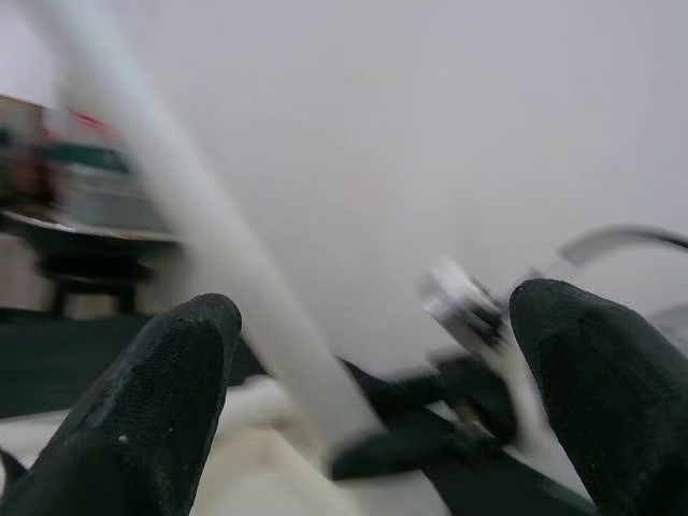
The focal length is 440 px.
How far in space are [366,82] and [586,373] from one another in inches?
30.91

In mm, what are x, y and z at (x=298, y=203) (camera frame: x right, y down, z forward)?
(-99, -106, 895)

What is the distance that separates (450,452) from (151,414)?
207 millimetres

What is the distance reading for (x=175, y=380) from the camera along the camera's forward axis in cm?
6.9

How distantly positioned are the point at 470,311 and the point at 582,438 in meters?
0.163

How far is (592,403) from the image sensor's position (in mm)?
73

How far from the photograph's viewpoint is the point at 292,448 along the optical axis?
438mm

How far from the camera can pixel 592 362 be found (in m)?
0.072

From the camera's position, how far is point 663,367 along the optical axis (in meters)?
0.062

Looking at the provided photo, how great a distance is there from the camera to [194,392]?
0.241 feet

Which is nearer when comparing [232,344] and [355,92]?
[232,344]

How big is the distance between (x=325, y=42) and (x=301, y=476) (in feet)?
2.412

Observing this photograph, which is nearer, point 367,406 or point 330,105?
point 367,406

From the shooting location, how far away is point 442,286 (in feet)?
0.823

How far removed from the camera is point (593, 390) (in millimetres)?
72

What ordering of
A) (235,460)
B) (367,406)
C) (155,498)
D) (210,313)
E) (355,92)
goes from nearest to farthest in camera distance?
(155,498) → (210,313) → (367,406) → (235,460) → (355,92)

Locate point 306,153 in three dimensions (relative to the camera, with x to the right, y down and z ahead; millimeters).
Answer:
(-79, -202, 865)

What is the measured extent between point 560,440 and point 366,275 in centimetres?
71.5

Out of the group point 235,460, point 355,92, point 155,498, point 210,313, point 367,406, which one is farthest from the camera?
point 355,92

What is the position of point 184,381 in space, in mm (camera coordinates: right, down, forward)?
(-26, 20, 71)

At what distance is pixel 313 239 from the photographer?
874 mm

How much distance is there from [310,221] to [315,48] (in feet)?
1.084

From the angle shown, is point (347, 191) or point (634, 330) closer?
point (634, 330)
